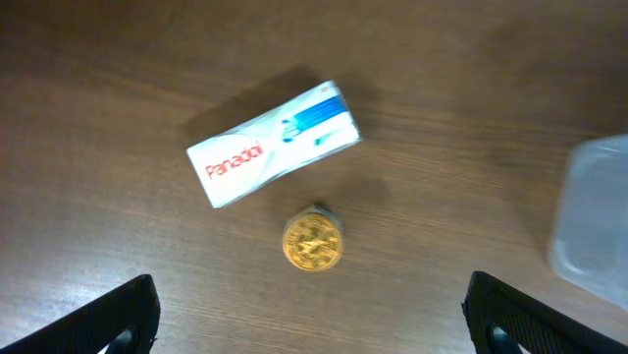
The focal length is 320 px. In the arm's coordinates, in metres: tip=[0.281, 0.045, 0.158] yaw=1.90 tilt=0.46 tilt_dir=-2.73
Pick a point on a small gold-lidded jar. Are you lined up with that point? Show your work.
Small gold-lidded jar: at (312, 231)
Going straight down, the gripper lands at: (320, 229)
Offset right in the image ≈ -0.006 m
Offset up in the image ≈ -0.001 m
Image right, in the arm's axes = (cos(yaw), sin(yaw)) = (cos(1.90), sin(1.90)) = (-0.323, 0.946)
Image up, in the arm's axes = (-sin(yaw), cos(yaw)) = (-0.946, -0.323)
Move = offset right × image right + offset up × image up = -0.006 × (-0.323, 0.946) + (-0.001) × (-0.946, -0.323) = (0.003, -0.005) m
Target = tip + move = (0.281, 0.045) + (0.003, -0.005) = (0.284, 0.040) m
Distance to move = √(0.003² + (-0.005)²) = 0.006 m
Lined up (within 0.02 m)? 0.006 < 0.02, so yes
